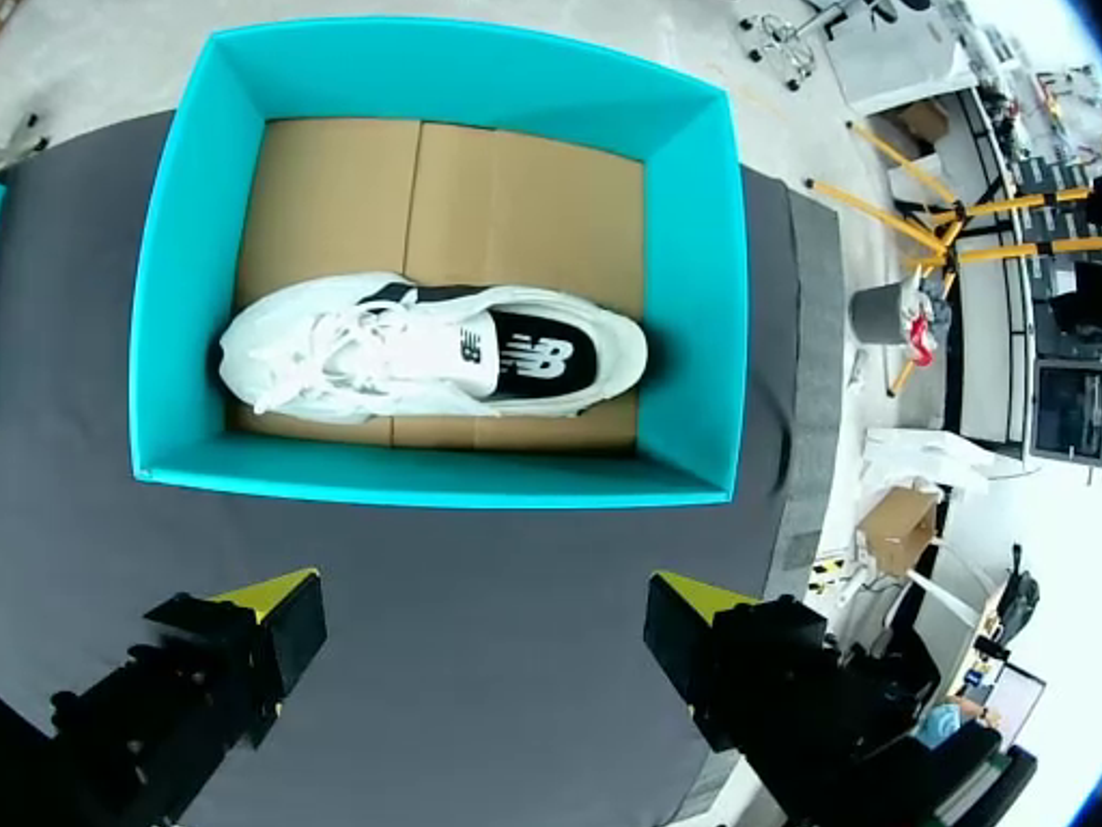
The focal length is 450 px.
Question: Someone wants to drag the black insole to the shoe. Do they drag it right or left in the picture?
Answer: Left

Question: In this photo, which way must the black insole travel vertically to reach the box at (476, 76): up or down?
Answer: Up

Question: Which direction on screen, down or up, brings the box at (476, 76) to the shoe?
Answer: Down

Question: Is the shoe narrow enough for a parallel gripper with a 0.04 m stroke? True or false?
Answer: False

